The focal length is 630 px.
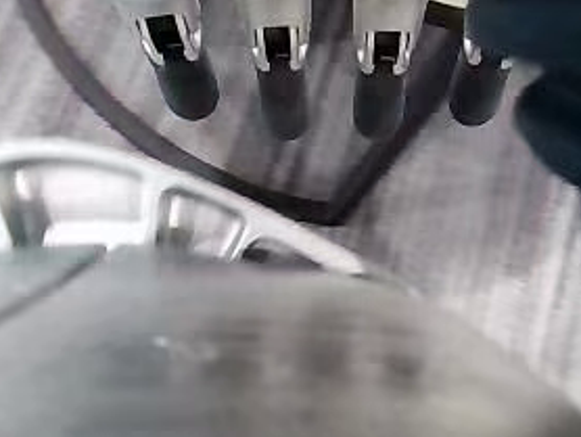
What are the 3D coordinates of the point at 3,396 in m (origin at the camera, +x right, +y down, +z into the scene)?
(-0.051, 0.032, 0.114)

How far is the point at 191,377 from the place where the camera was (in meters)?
0.117

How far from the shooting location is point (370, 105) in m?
0.200

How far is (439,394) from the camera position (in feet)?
0.429

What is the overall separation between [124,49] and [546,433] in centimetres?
61.1

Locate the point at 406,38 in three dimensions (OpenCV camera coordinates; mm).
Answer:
(31, -48, 172)

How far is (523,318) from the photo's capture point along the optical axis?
2.077ft

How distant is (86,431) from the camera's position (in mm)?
98

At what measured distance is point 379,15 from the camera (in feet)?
0.526

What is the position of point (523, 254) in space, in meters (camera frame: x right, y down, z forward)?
(0.251, 0.038, 0.657)

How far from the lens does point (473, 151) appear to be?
68.2 centimetres

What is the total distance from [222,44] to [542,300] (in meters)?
0.422

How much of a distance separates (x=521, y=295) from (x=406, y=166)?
18.3 centimetres

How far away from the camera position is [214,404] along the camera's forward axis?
0.105 metres

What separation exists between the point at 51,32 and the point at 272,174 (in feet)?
0.789

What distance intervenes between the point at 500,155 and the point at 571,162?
0.652m

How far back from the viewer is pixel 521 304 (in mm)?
638

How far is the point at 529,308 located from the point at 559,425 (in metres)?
0.581
